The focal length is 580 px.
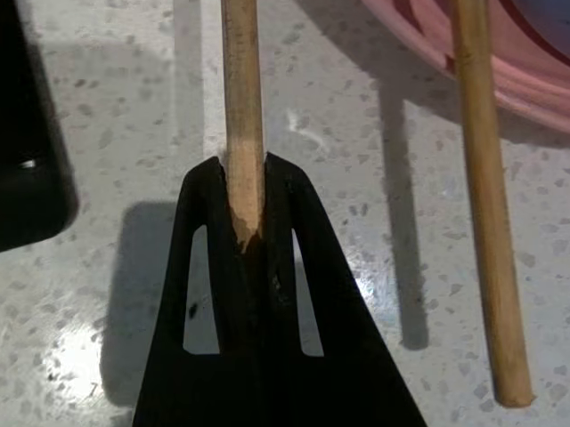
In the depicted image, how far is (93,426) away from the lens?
6.13 inches

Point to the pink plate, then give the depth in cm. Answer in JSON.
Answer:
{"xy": [545, 106], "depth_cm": 15.6}

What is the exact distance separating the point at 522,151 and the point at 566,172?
13 millimetres

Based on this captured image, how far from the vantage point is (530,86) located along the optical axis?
0.16 metres

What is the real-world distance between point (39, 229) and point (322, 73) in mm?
89

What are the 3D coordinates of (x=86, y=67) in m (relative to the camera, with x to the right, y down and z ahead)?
(-0.056, -0.041, 0.156)

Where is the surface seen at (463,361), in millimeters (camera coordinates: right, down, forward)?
(47, 40, 168)

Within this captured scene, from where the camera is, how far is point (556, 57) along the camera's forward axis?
6.61 inches

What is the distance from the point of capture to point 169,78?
15.9 cm

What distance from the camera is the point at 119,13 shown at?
157 mm

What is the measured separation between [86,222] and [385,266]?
0.273 ft

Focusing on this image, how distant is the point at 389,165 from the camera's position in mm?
166

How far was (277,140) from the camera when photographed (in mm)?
162

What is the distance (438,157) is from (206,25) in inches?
2.90

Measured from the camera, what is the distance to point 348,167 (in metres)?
0.16
